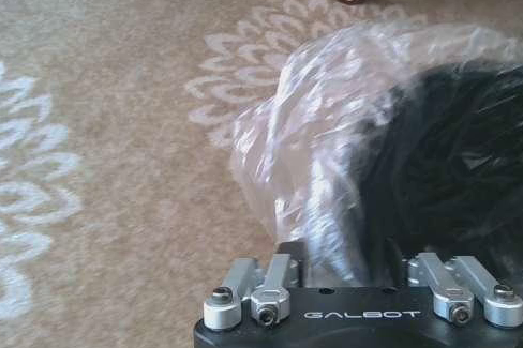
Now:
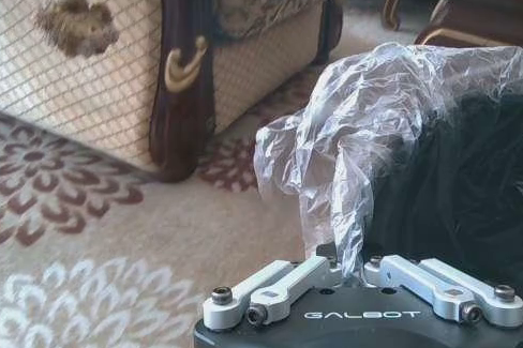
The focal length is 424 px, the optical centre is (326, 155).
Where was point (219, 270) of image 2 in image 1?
[76, 66]
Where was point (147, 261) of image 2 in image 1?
out of view
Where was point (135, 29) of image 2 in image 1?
out of view
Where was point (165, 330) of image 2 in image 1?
out of view
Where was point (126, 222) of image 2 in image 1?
out of view
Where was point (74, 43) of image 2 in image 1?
out of view
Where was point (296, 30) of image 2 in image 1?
out of view
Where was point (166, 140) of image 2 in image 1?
out of view
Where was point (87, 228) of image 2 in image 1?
out of view
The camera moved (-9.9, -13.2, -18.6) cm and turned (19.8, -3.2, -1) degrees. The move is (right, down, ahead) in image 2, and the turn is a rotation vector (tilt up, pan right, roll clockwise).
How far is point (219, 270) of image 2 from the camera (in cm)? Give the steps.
In image 1: (76, 66)
Lens distortion: small
Without the rotation = (76, 66) rotated by (-19.8, 3.2, 1) degrees = (110, 211)
Parallax in x = 110 - 219 = -109 px
Pixels from centre = 110 - 326 = -216 px
Depth = (focal length * move right - pixels from centre * move ahead) / parallax = (424 * (-9.9) - (-216) * (-18.6)) / (-109) = (-4197.6 - 4017.6) / (-109) = -8215.2 / (-109) = 75.4 cm
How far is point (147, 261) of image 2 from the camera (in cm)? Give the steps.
In image 1: out of view, so can't triangulate
Estimated depth ≈ 74.1 cm
